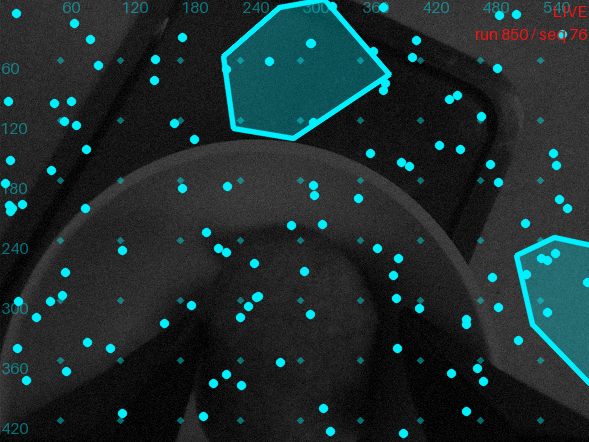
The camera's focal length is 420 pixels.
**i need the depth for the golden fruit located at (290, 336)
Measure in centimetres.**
11.7 cm

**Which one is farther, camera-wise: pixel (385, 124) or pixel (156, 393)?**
pixel (385, 124)

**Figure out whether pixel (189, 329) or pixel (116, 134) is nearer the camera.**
pixel (189, 329)

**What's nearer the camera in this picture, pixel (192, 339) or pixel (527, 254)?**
pixel (192, 339)

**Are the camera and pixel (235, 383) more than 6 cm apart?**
yep

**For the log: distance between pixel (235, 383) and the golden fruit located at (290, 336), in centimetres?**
2.0 cm

